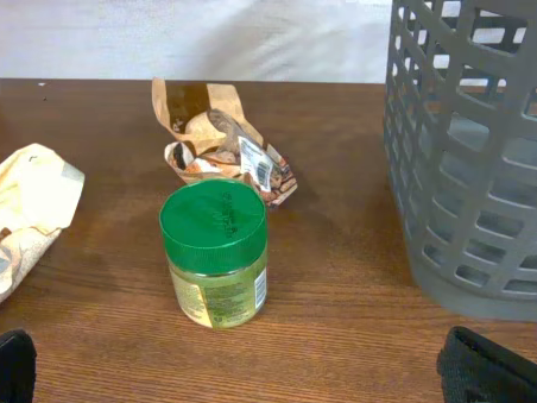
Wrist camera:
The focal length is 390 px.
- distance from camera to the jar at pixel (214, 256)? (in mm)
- 219 mm
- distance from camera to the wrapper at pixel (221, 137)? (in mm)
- 383 mm
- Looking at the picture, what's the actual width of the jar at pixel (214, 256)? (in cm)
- 6.1 cm
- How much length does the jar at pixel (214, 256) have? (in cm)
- 10.1 cm
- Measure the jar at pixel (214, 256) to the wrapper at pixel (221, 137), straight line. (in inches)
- 7.6 in
